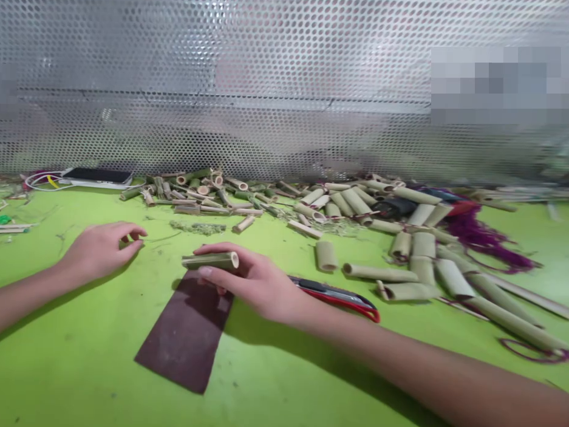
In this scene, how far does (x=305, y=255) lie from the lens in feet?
1.313

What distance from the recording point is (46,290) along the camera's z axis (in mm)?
130

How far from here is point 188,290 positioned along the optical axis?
24.3cm

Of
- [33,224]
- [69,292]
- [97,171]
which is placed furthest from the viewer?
[97,171]

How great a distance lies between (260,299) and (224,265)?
2.10 inches

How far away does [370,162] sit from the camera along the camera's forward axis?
0.873m

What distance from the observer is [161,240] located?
0.992 feet

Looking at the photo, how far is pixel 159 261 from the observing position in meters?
0.264

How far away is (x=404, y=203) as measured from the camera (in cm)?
54.9

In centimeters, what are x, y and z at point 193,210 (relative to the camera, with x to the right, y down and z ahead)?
(-18.4, -0.9, 39.6)

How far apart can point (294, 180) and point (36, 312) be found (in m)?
0.720

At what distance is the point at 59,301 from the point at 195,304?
16.9 centimetres

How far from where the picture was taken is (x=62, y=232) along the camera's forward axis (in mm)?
221

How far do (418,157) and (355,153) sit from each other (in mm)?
197

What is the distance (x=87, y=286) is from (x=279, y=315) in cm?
22.8

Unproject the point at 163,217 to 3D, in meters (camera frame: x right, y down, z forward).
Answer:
(-0.239, 0.012, 0.359)

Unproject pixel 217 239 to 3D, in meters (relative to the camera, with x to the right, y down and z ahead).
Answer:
(-0.115, 0.066, 0.360)

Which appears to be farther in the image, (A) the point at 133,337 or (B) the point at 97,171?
(B) the point at 97,171

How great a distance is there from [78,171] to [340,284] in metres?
0.669

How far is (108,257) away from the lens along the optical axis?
0.611 feet

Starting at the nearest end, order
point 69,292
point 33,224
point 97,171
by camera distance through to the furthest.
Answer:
point 69,292 < point 33,224 < point 97,171
